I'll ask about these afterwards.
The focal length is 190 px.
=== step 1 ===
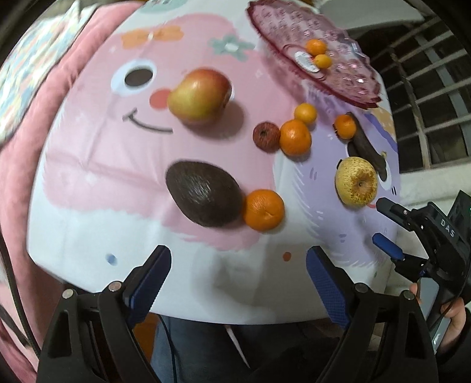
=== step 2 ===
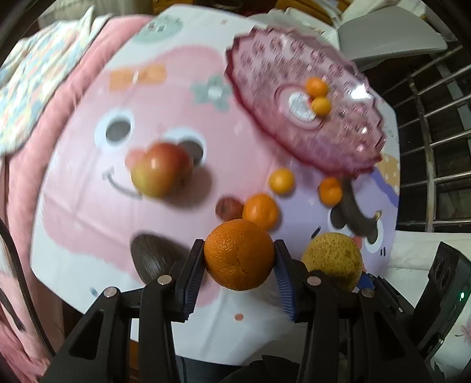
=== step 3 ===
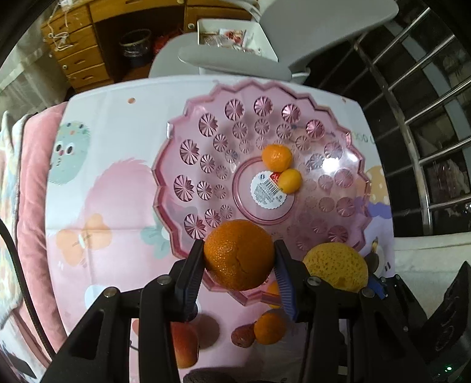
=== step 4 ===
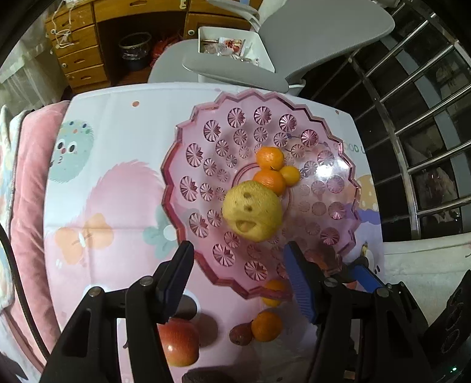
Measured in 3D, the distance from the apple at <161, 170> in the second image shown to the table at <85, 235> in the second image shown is one hundred sixty-two millimetres.
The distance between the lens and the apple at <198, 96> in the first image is one hundred fifty-six millimetres.
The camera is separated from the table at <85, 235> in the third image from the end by one hundred ninety-three millimetres.
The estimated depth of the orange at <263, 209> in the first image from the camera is one hundred eighty-five millimetres.
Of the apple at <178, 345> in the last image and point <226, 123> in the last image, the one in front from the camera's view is the apple at <178, 345> in the last image.
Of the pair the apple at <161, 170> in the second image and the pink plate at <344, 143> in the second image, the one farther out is the pink plate.
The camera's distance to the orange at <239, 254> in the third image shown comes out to ninety-five millimetres.
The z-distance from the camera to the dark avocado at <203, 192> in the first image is one hundred fifty-eight millimetres.
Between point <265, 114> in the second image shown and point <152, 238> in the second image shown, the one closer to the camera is point <152, 238> in the second image shown.
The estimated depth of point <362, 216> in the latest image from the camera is three hundred twenty-nine millimetres.
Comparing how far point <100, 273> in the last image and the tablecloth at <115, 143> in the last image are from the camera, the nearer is point <100, 273> in the last image.
